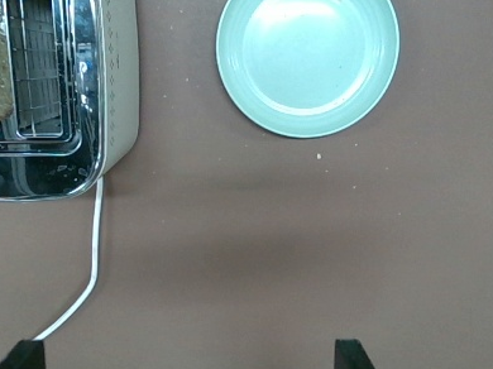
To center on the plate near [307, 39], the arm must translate right.
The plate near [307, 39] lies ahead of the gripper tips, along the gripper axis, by 396mm.
